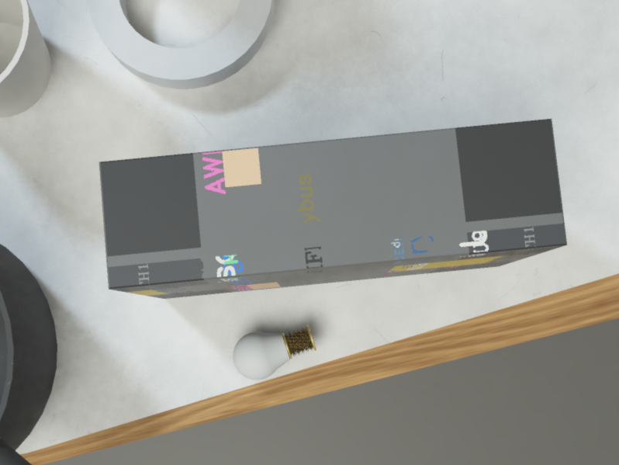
Query: What depth would a depth sensor at the camera report for the box at 331,209?
A. 435 millimeters
B. 1015 millimeters
C. 664 millimeters
D. 285 millimeters
Result: A. 435 millimeters
Query: The bulb at 268,352: more than 400 millimeters from the lens or not?
A. Yes
B. No
Result: A. Yes
Query: Quick one: depth of the surface at 235,423?
A. 1409 millimeters
B. 437 millimeters
C. 954 millimeters
D. 645 millimeters
Result: A. 1409 millimeters
Query: The surface at 269,288 — depth?
A. 303 millimeters
B. 588 millimeters
Result: B. 588 millimeters
Query: Tell me the distance between the box at 331,209 and the surface at 130,168.
A. 153 millimeters
B. 94 millimeters
C. 58 millimeters
D. 36 millimeters
Result: B. 94 millimeters
Query: Identify whichever of the surface at 202,348 and the surface at 259,254 lies farther from the camera.
A. the surface at 202,348
B. the surface at 259,254
Result: A. the surface at 202,348
